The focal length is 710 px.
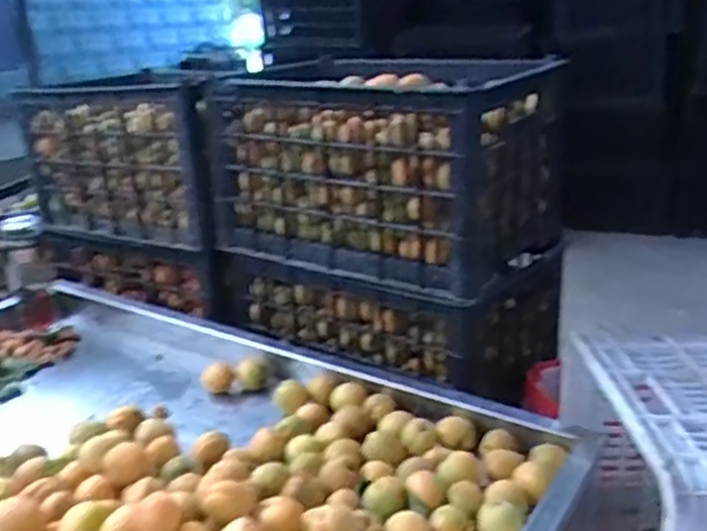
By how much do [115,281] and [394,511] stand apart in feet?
2.777

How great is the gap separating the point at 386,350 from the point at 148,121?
54.8cm

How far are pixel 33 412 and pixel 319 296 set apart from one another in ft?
1.525

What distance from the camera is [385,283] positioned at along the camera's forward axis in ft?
3.411

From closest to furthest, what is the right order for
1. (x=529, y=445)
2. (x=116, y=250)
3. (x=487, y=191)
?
(x=529, y=445), (x=487, y=191), (x=116, y=250)

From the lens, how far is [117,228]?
1.326m

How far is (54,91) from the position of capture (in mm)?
1262

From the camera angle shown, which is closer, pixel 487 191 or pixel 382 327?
pixel 487 191

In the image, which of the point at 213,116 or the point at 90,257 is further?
the point at 90,257

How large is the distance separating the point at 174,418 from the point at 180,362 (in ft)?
0.577

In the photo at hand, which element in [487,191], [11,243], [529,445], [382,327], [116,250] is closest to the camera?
[529,445]

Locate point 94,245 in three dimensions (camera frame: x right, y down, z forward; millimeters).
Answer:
(-502, -39, 1369)

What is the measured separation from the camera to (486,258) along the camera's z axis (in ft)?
3.254

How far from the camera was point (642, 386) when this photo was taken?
82.0 cm

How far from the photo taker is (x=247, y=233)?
1.157 meters

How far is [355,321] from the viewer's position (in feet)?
3.617

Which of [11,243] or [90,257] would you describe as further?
[90,257]

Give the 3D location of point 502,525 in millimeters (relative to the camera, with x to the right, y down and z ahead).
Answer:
(150, 261, 709)

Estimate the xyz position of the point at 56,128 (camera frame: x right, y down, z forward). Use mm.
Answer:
(-549, -254, 1307)

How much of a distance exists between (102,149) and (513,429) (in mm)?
854

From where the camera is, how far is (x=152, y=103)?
1.158 metres

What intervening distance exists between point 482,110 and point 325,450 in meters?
0.468

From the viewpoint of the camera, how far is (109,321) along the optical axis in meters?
1.293
